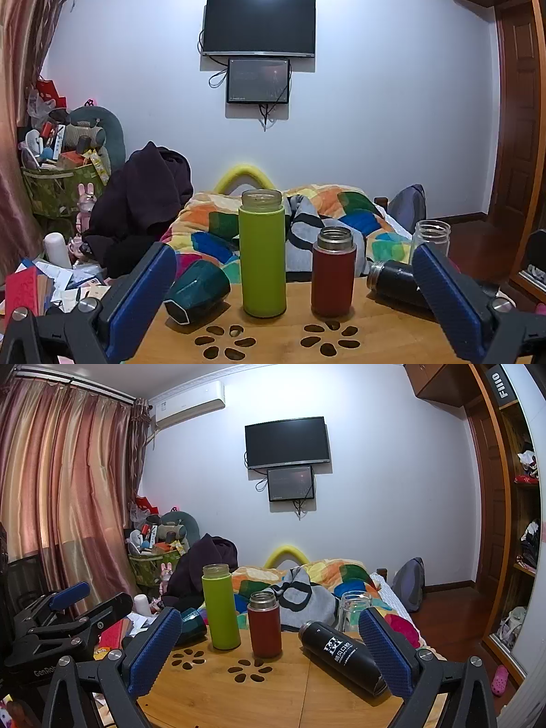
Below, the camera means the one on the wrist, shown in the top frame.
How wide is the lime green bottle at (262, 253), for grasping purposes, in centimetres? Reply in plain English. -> About 6.1 centimeters.
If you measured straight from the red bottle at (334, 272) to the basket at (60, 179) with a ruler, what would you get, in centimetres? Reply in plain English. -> Around 170.5 centimeters, point to point.
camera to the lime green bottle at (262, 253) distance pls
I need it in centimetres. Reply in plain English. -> Maybe 35.6 centimeters.
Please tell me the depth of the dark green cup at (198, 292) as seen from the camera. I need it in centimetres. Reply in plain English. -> Roughly 33.9 centimeters from the viewpoint.
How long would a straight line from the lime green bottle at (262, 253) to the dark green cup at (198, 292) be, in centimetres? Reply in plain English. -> Best guess: 10.5 centimeters.
